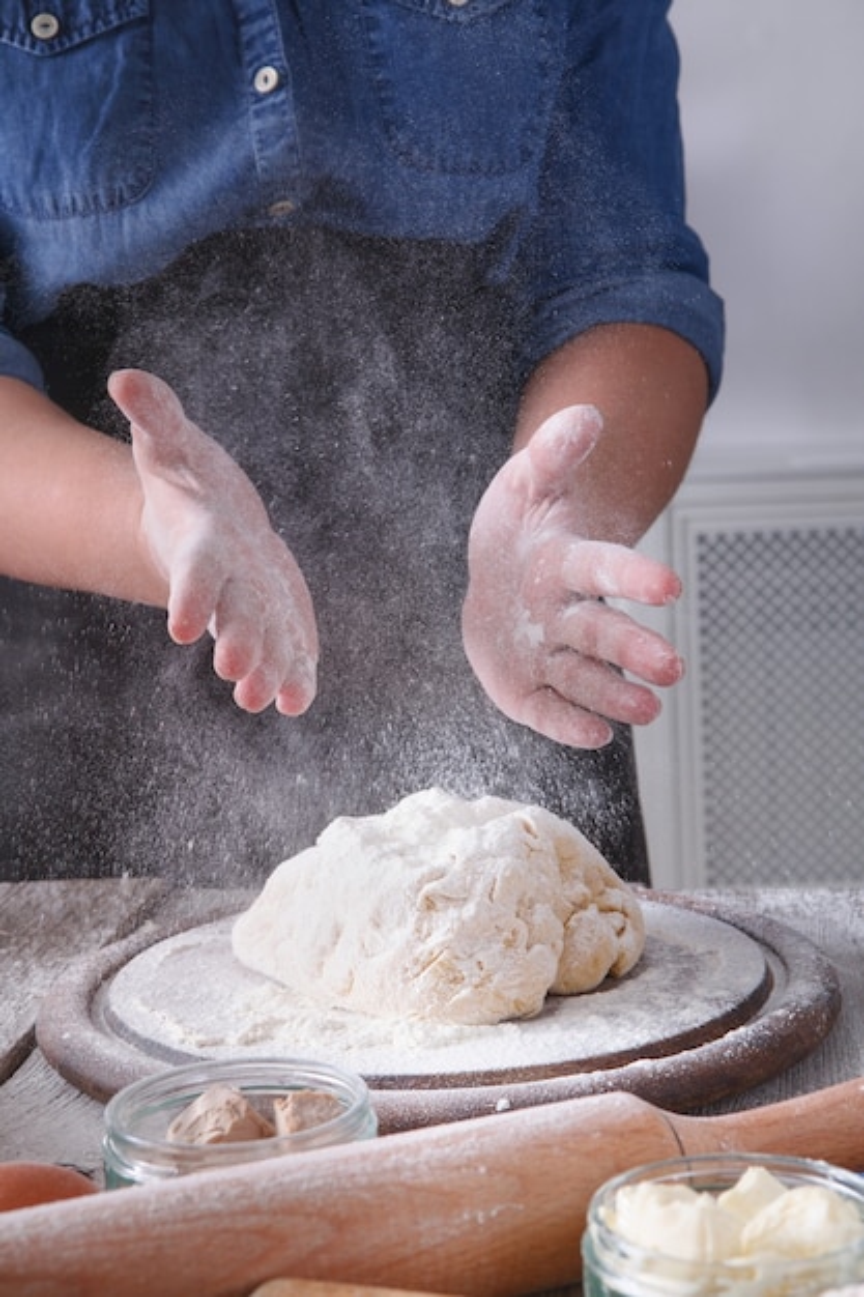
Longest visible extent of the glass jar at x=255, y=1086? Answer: approx. 9.2 centimetres
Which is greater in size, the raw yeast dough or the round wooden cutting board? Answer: the round wooden cutting board
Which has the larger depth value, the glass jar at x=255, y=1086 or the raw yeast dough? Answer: the raw yeast dough
